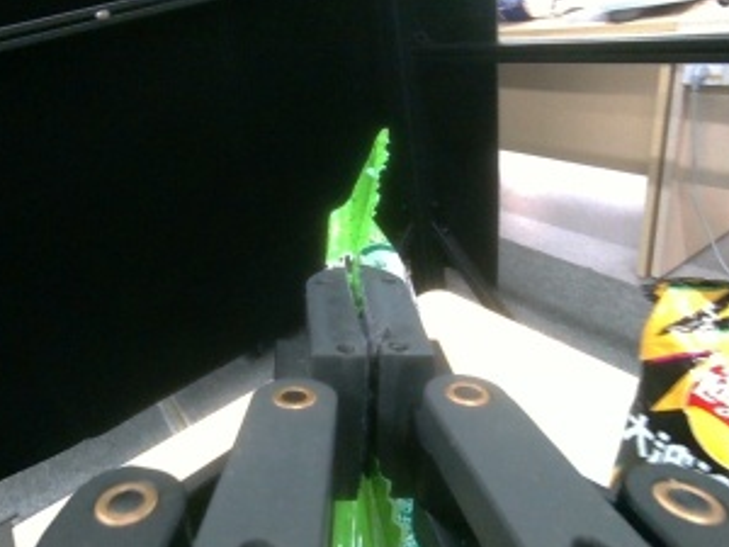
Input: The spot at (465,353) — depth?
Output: approximately 57.7 cm
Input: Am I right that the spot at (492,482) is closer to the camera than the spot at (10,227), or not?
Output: yes
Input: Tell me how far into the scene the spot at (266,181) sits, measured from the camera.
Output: approximately 130.0 cm
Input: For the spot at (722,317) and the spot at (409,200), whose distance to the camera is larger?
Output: the spot at (409,200)
